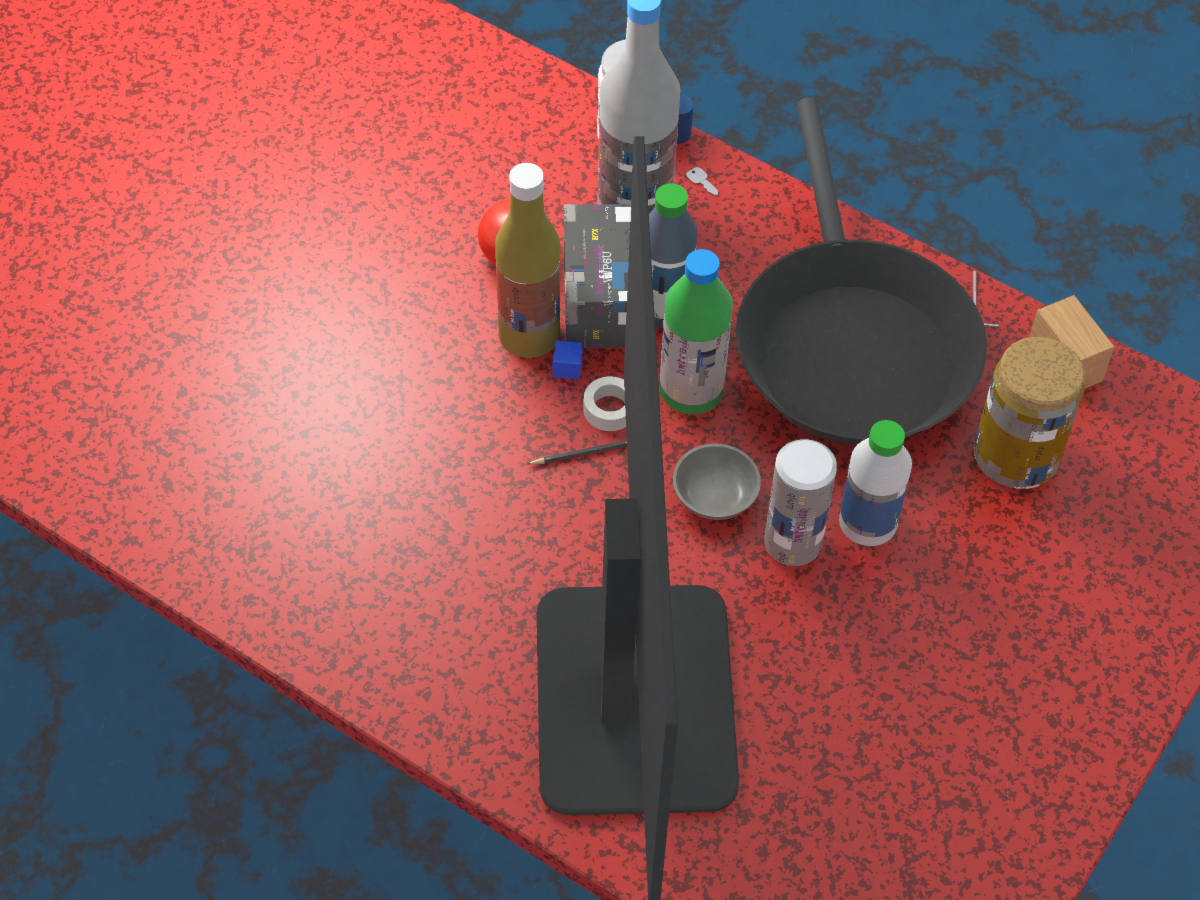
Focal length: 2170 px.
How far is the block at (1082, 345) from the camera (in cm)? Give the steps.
True size ~ 8.2 cm
Endpoints: (1043, 308), (1106, 368)
Size in the image = sqrt((1106 - 1043)**2 + (368 - 308)**2) = 87 px
Distance = focal length * true size / size in the image = 2170 * 8.2 / 87 = 204.5 cm
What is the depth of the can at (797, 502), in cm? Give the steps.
True size ~ 5.1 cm
Endpoints: (770, 498), (828, 507)
Size in the image = sqrt((828 - 770)**2 + (507 - 498)**2) = 59 px
Distance = focal length * true size / size in the image = 2170 * 5.1 / 59 = 187.6 cm
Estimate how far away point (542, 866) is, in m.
2.669
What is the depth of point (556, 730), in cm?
186.8
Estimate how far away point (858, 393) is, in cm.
208.2
